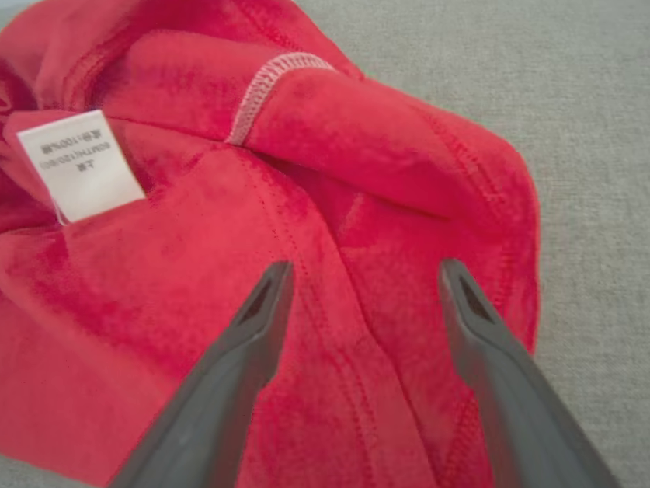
Question: To spot the red cloth @ (55, 320) near the beginning of an edge-to-edge sweep of the photo, should the sweep begin at the right or left edge?
(a) left
(b) right
Answer: a

Question: If you stood behind the camera looking the way it points, which hand would be on the side of the red cloth @ (55, 320): right or left?
(a) left
(b) right
Answer: a

Question: If you counted objects on each side of the photo's vertical midline, which side's count, left or right, would leave out the white care label @ (72, 148)?
(a) right
(b) left
Answer: a

